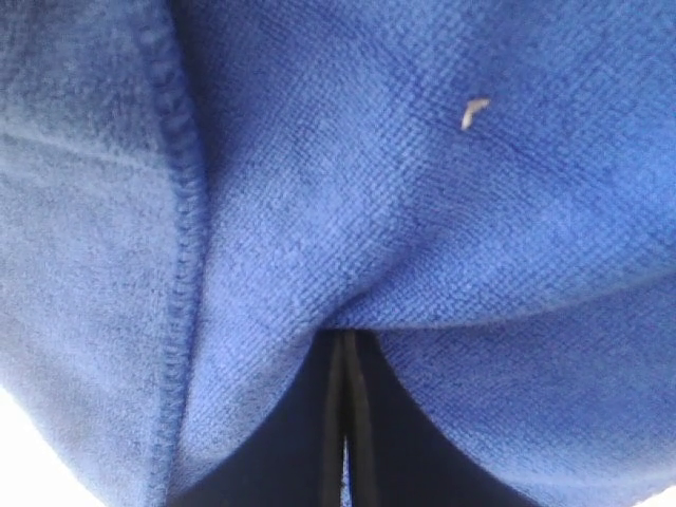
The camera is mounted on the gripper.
Under 70mm from the camera, the spot at pixel <418, 86>?
A: Yes
B: No
Answer:
B: No
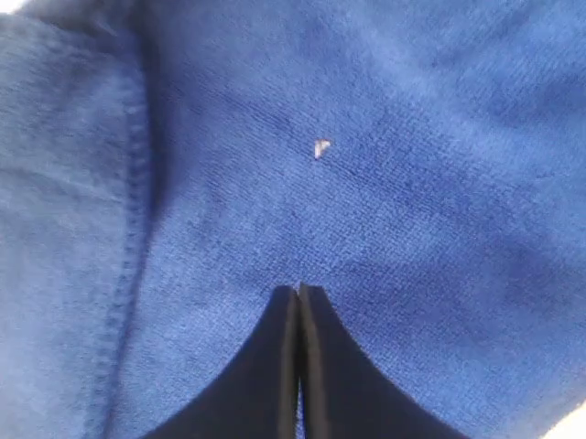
Under 200mm from the camera, the spot at pixel <374, 241>?
A: No
B: Yes
Answer:
B: Yes
